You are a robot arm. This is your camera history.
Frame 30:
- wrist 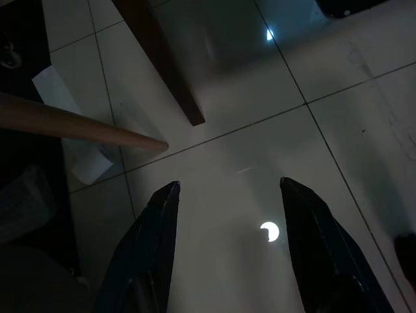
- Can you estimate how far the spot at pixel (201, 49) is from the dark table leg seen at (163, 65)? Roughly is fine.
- Between the dark table leg seen at (163, 65) and the spot at pixel (201, 49), the distance is 404 millimetres.
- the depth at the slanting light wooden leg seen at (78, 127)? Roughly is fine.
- The estimated depth of the slanting light wooden leg seen at (78, 127) from the camera is 419 millimetres.
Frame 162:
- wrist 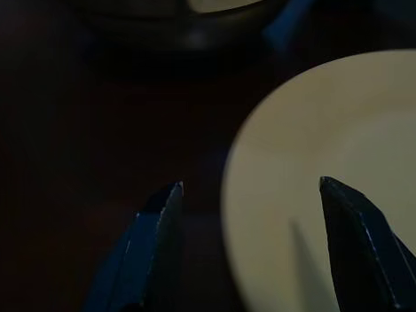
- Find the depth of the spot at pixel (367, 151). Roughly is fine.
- The spot at pixel (367, 151) sits 180 millimetres from the camera.
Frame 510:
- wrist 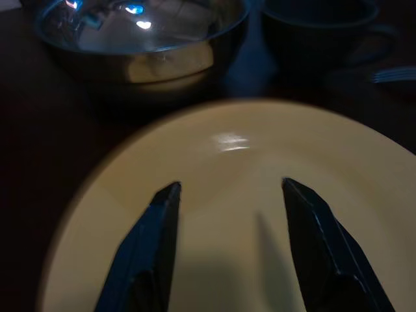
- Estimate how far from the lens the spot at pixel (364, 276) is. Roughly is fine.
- The range from the camera to the spot at pixel (364, 276) is 63 millimetres.
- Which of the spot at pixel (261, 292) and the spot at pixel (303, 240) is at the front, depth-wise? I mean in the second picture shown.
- Between the spot at pixel (303, 240) and the spot at pixel (261, 292), the nearer to the camera turns out to be the spot at pixel (261, 292).
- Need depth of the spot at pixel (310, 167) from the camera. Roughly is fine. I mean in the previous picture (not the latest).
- The distance from the camera to the spot at pixel (310, 167) is 170 millimetres.
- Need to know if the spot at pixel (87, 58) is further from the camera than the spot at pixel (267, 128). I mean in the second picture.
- yes
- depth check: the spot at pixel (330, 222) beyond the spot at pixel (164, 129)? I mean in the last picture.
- no
